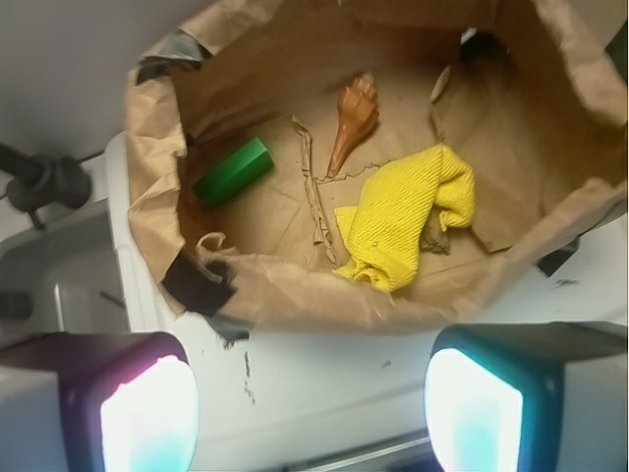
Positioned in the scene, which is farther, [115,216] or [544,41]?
[115,216]

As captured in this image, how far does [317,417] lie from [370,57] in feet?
0.91

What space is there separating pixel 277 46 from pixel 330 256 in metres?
0.16

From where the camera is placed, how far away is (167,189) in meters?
0.15

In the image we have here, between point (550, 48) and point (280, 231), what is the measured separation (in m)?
0.20

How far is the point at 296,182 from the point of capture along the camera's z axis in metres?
0.26

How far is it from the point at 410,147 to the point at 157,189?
0.19 m

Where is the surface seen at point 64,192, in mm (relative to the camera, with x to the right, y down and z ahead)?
(-202, -42, 267)

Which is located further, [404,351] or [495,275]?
[404,351]

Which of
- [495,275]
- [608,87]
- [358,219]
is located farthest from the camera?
[358,219]

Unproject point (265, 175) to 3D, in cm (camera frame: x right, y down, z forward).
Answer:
(-2.6, -5.2, 26.1)

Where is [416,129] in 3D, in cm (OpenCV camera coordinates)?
(9.4, -8.9, 25.5)

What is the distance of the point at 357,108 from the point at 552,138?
14.0 cm

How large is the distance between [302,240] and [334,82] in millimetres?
134

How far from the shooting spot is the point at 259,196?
25.8cm

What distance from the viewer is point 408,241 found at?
0.21m

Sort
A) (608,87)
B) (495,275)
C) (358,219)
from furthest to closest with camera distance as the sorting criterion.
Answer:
(358,219) → (608,87) → (495,275)

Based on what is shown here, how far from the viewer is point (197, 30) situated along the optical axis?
0.17 m

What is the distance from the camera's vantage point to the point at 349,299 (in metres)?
0.11

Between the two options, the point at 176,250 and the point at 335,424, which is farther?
the point at 335,424

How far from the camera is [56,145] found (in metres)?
0.27

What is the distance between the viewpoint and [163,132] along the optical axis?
0.16m

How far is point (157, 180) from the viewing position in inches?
5.98
